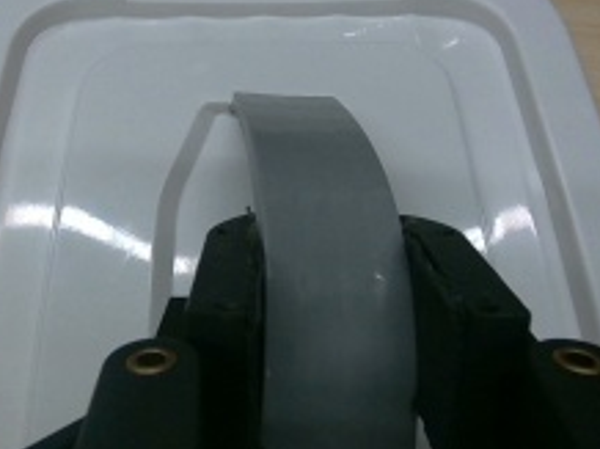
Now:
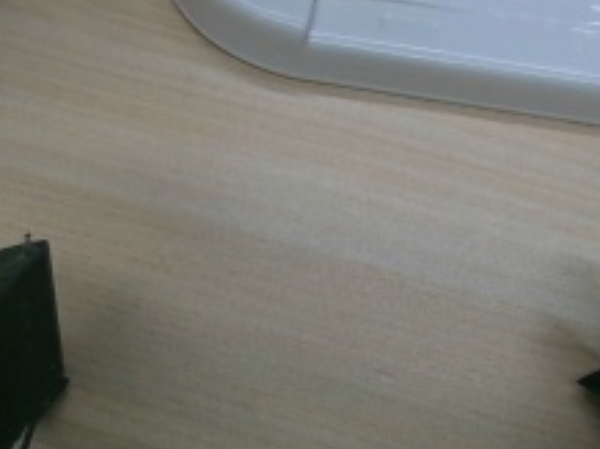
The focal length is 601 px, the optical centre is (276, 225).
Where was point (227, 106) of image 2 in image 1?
out of view
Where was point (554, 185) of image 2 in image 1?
out of view
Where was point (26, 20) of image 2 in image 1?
out of view
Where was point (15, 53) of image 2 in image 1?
out of view
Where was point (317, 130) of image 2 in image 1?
out of view
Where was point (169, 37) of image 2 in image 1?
out of view
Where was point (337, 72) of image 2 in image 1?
out of view
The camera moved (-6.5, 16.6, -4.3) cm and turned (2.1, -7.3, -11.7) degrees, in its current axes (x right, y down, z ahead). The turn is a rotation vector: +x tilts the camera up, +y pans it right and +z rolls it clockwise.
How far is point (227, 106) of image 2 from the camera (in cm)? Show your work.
Same point in image 1: out of view, so can't triangulate
Depth ≈ 12.3 cm
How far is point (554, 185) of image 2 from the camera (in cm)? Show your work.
Same point in image 1: out of view, so can't triangulate
Depth ≈ 11.4 cm
